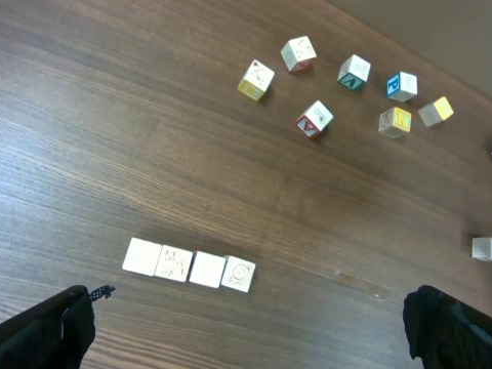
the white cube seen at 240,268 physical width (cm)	2.9
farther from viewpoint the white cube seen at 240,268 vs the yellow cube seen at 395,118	yellow cube
